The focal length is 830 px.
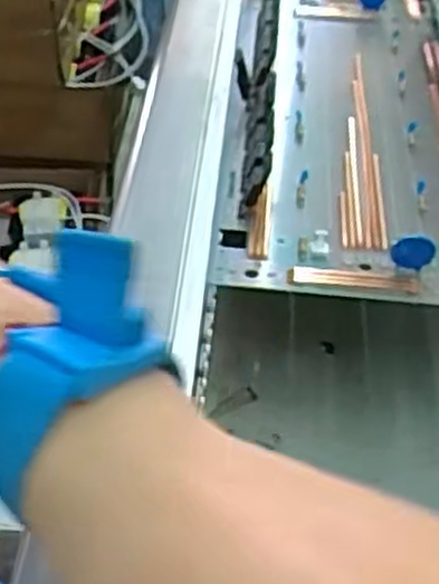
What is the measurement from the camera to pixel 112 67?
677mm

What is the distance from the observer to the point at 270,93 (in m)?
0.45

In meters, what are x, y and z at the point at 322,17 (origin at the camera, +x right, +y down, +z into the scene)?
(0.073, -0.195, 0.604)

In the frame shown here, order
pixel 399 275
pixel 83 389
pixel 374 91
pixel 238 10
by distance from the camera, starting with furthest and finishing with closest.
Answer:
pixel 238 10
pixel 374 91
pixel 399 275
pixel 83 389

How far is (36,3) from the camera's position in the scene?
0.61 meters

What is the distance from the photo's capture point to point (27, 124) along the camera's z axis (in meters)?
0.69

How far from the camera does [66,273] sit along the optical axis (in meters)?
0.18

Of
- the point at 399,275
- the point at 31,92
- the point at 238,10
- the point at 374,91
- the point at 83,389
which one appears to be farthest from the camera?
the point at 31,92

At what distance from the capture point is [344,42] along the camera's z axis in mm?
570

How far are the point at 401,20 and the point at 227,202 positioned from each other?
25.7cm

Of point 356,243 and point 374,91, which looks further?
point 374,91

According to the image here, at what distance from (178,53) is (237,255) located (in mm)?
173

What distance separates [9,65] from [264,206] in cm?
33.8

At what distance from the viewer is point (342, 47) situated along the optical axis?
0.56m

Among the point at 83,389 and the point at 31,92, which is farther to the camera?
the point at 31,92

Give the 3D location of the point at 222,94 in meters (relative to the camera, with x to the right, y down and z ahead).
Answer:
(0.002, -0.115, 0.492)

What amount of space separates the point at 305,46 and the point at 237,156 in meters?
0.16

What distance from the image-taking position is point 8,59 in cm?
64.5

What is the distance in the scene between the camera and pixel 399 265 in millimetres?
386

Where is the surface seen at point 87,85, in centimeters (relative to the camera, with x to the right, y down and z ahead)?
(-10.4, -16.3, 66.7)

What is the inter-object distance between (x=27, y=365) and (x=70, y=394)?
0.46 inches

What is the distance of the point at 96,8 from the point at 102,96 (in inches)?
5.87

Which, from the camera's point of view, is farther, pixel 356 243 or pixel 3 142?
pixel 3 142
